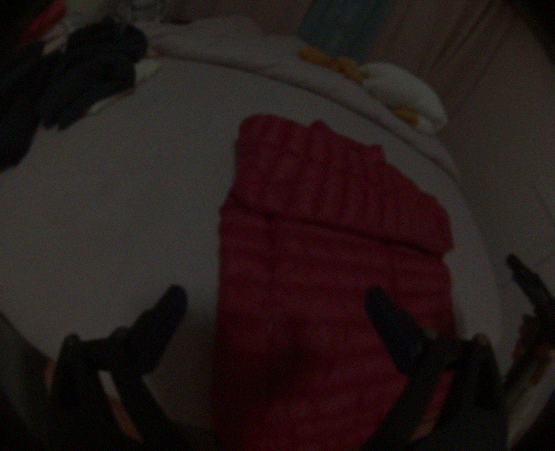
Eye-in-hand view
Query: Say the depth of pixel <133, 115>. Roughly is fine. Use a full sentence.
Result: From the viewpoint of this photo, pixel <133, 115> is 29 centimeters away.
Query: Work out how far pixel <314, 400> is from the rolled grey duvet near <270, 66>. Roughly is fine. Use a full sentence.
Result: The distance of pixel <314, 400> from the rolled grey duvet near <270, 66> is about 79 centimeters.
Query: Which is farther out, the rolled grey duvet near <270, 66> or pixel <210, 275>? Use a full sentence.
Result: Comparing the rolled grey duvet near <270, 66> with pixel <210, 275>, the object at greater depth is the rolled grey duvet near <270, 66>.
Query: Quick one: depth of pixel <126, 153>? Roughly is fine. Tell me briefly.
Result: The distance from the camera to pixel <126, 153> is 24 centimeters.
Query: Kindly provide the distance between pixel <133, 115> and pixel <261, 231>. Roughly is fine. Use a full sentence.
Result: Measured point to point, pixel <133, 115> and pixel <261, 231> are 34 centimeters apart.
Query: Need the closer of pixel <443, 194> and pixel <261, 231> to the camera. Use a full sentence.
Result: Weighing pixel <443, 194> against pixel <261, 231> for camera distance, the nearer is pixel <261, 231>.
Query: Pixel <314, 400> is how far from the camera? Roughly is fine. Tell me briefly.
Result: The camera depth at pixel <314, 400> is 14 centimeters.
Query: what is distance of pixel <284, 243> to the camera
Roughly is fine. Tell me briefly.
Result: The depth of pixel <284, 243> is 23 centimeters.
